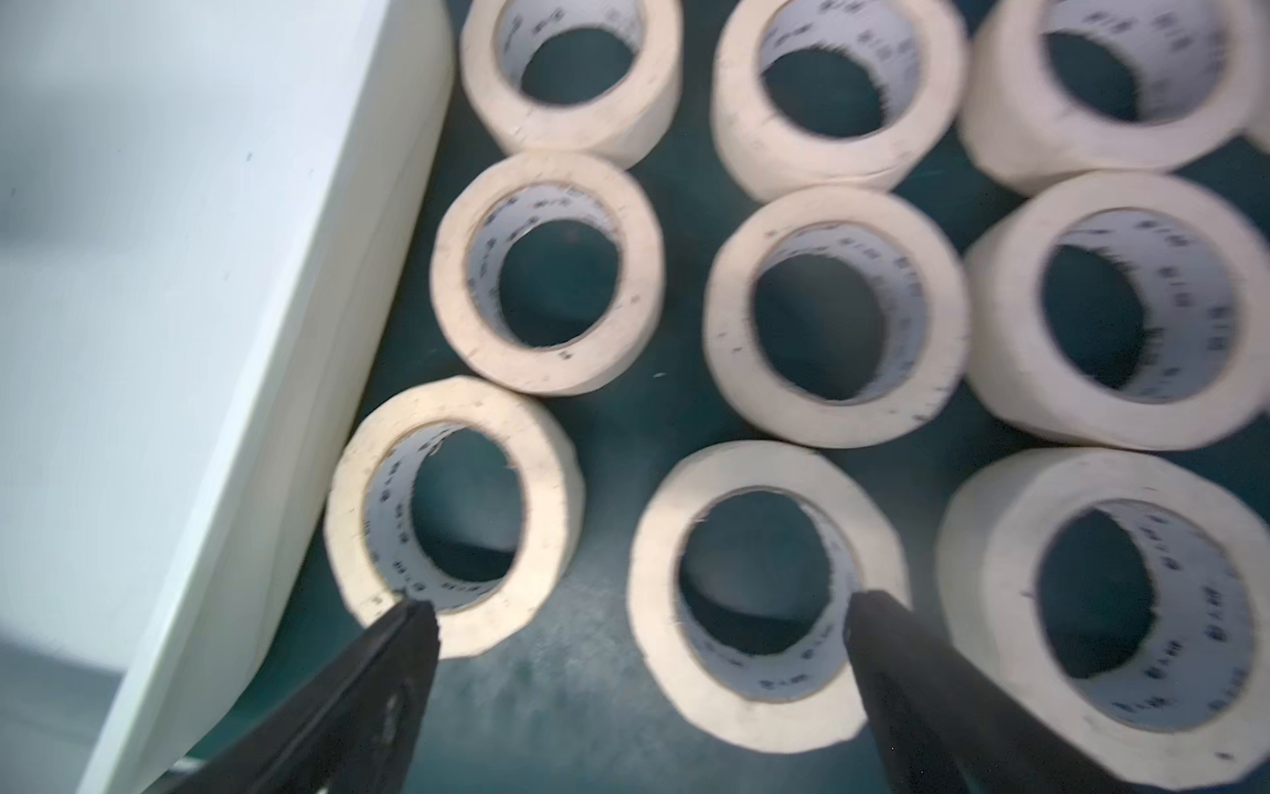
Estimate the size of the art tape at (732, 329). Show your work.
Actual span ≈ 12.1 cm
Edges: (703, 317), (968, 317)
Apparent span = 968 − 703 = 265 px
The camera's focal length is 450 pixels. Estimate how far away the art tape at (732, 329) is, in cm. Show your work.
Depth = focal length × actual span ÷ apparent span = 450 × 12.1 ÷ 265 = 20.5 cm
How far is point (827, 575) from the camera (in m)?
0.228
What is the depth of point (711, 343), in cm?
21.3
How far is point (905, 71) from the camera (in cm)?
23.7
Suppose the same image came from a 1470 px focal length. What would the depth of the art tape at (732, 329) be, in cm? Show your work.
Depth = focal length × actual span ÷ apparent span = 1470 × 12.1 ÷ 265 = 67.1 cm
